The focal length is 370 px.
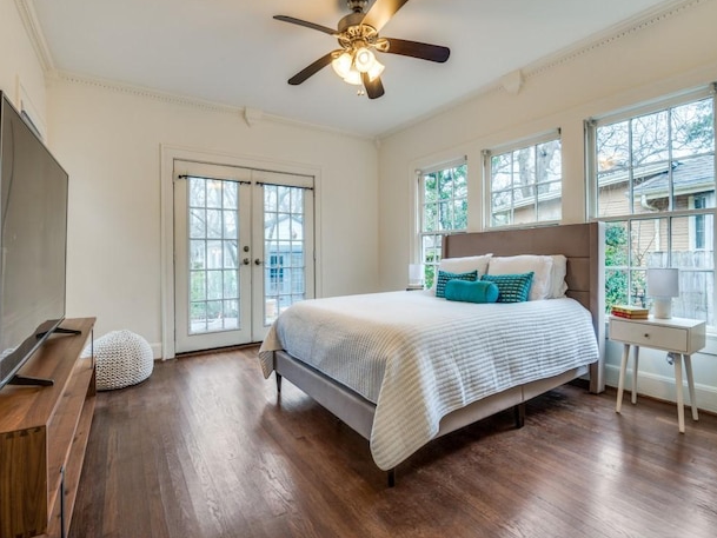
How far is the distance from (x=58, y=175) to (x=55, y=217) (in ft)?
0.79

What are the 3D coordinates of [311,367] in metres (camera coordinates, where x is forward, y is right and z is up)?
(2.33, -0.30, -0.63)

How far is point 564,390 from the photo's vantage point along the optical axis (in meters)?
2.84

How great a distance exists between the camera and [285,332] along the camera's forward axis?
257cm

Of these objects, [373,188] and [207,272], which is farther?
[373,188]

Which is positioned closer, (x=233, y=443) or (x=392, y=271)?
(x=233, y=443)

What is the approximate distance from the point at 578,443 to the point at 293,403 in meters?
1.78

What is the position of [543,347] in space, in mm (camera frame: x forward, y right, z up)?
(2243, 1132, -485)

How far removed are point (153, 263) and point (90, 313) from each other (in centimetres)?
70

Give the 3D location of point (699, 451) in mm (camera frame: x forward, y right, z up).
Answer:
(1916, 1793, -959)

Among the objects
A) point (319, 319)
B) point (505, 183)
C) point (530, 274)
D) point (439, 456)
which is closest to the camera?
point (439, 456)

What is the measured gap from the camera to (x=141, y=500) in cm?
155

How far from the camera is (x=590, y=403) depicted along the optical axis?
2.58 meters

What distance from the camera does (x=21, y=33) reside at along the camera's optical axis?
8.14 ft

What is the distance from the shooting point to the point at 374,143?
204 inches

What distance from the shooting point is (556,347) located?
7.62 feet

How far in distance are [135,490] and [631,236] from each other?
3.52 meters

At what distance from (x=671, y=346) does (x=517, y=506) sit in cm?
148

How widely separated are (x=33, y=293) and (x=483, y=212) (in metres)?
3.53

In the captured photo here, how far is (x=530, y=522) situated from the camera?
1423mm

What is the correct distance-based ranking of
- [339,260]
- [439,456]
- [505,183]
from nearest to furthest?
[439,456] → [505,183] → [339,260]

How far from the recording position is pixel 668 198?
8.63 feet

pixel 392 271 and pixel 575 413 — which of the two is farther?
pixel 392 271
